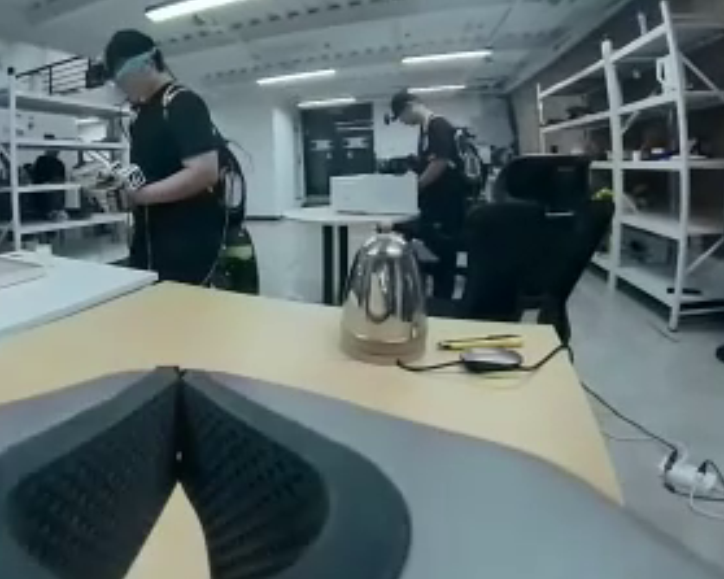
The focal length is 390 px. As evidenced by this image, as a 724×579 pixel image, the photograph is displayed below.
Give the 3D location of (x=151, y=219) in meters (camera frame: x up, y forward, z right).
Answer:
(0.225, 1.228, -0.720)

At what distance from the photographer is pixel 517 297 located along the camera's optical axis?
1.412 m

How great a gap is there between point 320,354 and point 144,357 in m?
0.320

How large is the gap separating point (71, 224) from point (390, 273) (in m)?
3.273

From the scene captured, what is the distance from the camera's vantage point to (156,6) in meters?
2.272

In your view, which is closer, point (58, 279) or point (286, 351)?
point (286, 351)

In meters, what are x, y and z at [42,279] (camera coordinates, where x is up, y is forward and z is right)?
(-0.023, 0.932, -0.936)

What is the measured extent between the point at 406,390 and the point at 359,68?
4904 millimetres

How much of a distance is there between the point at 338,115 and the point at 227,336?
4801mm

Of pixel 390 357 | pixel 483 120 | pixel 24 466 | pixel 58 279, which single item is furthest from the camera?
pixel 483 120

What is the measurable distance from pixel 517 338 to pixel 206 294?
0.730 meters

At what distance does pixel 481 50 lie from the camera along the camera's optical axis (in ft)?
15.065

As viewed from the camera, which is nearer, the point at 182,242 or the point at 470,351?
the point at 470,351

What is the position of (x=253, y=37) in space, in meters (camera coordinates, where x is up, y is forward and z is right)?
(2.827, 3.756, -1.048)

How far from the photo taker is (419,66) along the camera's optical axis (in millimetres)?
4698

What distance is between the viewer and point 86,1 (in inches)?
82.16

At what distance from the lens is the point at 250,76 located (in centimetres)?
444.6

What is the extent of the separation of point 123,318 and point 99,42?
167.51 inches

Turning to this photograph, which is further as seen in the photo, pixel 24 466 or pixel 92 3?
pixel 92 3

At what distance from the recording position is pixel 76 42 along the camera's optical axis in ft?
9.115

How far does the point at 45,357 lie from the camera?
0.568m

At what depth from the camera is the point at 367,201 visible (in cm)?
269.9

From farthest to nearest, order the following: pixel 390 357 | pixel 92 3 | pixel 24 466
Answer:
pixel 92 3 → pixel 390 357 → pixel 24 466
